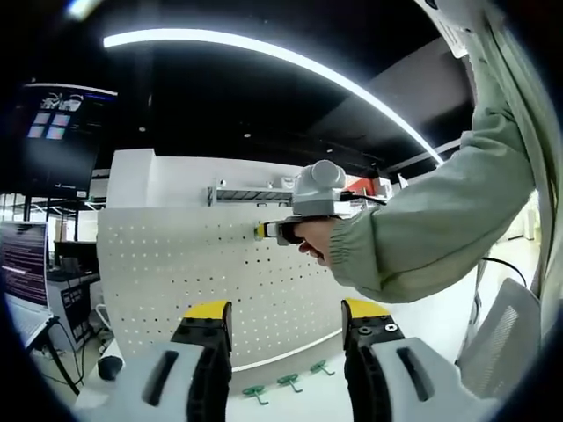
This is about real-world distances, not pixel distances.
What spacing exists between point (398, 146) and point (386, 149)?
337 millimetres

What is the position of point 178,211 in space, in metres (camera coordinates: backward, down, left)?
(-0.315, -0.008, 0.204)

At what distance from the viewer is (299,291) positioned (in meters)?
0.416

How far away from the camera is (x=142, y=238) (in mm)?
271

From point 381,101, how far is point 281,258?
2422mm

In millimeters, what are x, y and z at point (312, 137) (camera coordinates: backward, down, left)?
(-3164, -1419, -507)

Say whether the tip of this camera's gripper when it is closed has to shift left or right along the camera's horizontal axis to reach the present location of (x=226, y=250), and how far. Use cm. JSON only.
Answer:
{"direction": "left", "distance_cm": 11.3}

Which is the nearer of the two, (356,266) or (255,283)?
(356,266)

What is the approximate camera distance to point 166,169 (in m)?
2.468

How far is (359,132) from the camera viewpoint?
10.191 feet

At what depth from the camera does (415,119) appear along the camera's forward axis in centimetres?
257.5

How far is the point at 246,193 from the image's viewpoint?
2726 millimetres

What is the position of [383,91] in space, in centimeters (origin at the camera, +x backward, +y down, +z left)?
(-204.0, -185.3, -148.5)

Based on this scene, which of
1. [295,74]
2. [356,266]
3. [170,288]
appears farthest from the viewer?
[295,74]

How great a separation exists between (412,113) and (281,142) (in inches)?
100.31

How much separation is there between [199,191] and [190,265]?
2.673 metres

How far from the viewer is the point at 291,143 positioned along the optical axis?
3.162 meters

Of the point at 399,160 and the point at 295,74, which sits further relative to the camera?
the point at 399,160

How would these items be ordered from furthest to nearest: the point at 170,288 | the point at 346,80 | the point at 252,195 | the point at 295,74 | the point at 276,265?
the point at 252,195
the point at 295,74
the point at 346,80
the point at 276,265
the point at 170,288

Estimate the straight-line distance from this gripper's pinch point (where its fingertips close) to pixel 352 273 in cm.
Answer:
9.8

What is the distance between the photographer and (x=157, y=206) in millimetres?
2311

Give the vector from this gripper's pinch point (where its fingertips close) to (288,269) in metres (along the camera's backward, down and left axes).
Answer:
(-0.288, 0.073, -0.012)

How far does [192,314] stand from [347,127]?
350.7 centimetres

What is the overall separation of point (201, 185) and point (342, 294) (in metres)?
2.760

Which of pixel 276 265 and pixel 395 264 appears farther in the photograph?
pixel 276 265

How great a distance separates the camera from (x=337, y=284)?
479 mm

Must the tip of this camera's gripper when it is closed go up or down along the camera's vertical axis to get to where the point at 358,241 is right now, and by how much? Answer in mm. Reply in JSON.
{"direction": "up", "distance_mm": 24}
